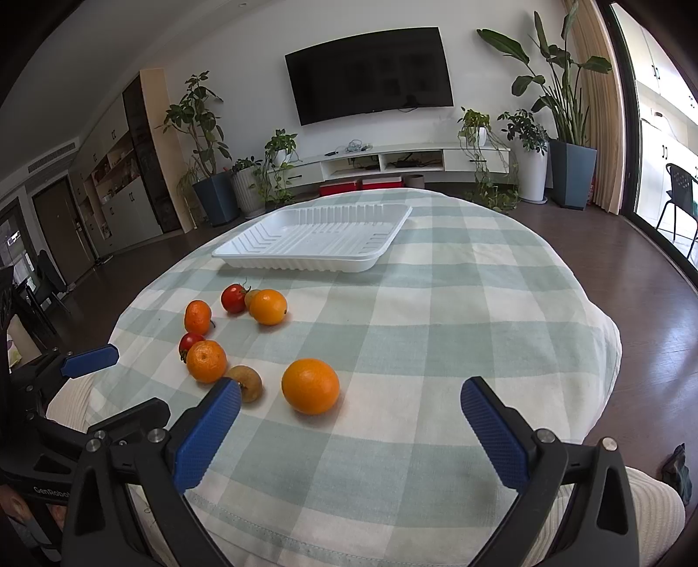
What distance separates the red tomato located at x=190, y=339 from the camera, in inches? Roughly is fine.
9 in.
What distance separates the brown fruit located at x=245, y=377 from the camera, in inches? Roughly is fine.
7 in.
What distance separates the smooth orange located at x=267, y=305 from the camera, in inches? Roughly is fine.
10 in.
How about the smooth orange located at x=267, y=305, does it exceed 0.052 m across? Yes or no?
No.
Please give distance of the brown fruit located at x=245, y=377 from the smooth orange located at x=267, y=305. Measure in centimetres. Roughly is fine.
8 cm.
